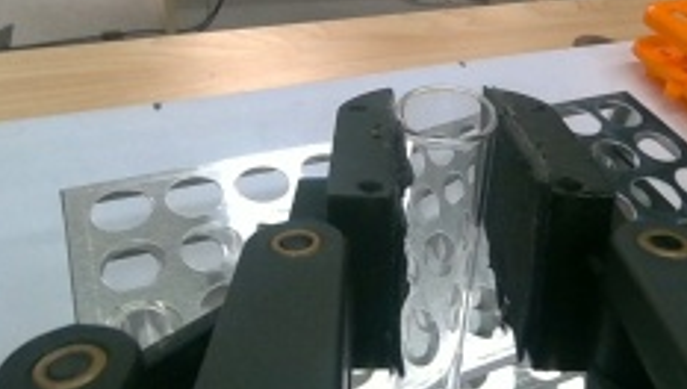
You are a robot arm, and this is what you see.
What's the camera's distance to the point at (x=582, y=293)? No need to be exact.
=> Depth: 3in.
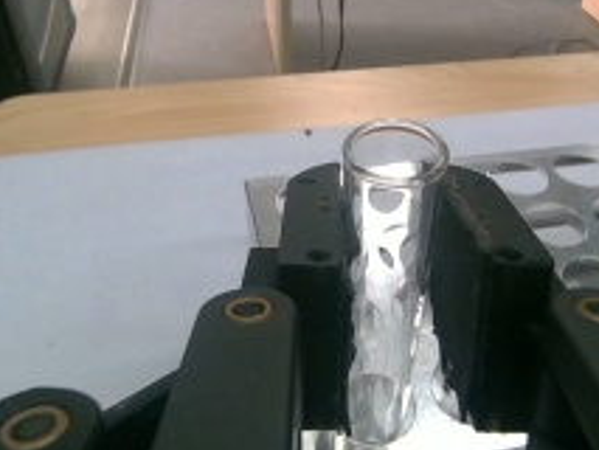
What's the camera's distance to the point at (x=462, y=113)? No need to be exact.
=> Depth: 16in.
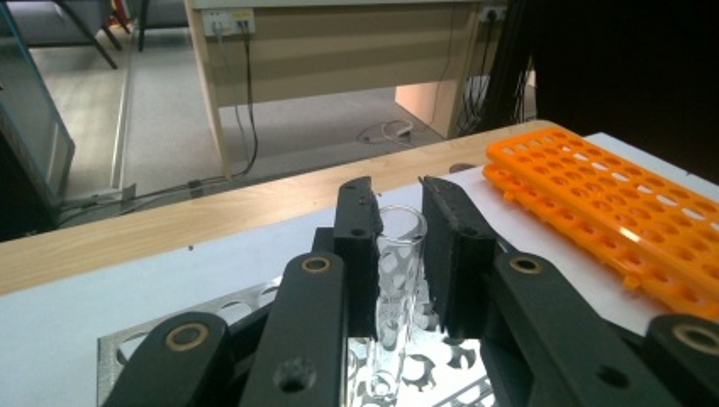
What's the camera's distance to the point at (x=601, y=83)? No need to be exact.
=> Depth: 45in.
